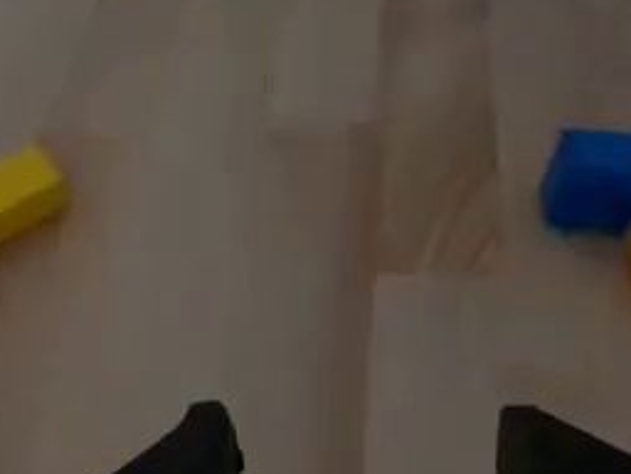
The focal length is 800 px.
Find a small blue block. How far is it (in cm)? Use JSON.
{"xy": [602, 174], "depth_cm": 27.7}
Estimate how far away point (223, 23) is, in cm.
36.9
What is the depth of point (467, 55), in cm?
35.9
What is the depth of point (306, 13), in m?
0.37
